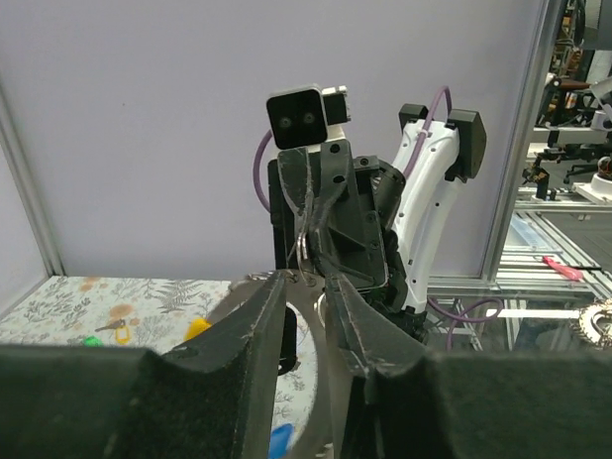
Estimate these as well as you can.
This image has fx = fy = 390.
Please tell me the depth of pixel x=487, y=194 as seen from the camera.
79.4 centimetres

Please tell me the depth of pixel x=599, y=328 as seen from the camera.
69.4 centimetres

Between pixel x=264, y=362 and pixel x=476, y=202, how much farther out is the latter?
71.6 centimetres

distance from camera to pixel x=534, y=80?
67.9 centimetres

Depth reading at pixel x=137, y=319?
75.4 centimetres

